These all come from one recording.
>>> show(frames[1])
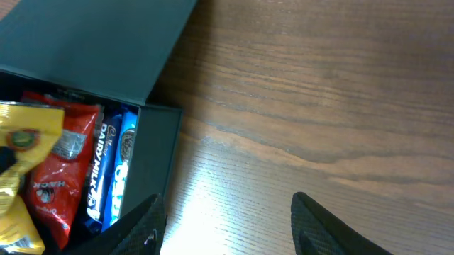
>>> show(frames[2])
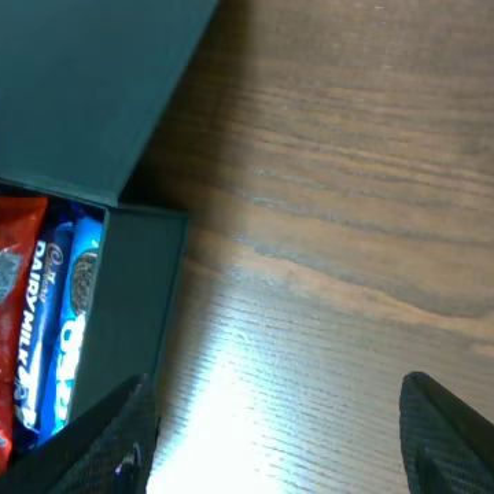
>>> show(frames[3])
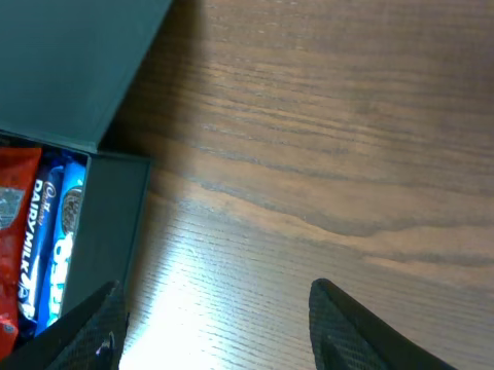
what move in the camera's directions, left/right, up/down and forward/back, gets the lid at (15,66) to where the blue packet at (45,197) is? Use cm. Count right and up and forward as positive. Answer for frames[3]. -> +0.7, -8.7, +2.7
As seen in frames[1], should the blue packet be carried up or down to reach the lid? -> up
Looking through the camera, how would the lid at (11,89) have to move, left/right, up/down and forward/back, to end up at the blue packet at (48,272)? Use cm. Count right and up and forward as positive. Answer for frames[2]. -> +0.6, -9.2, +2.6
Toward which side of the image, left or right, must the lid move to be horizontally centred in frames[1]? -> right
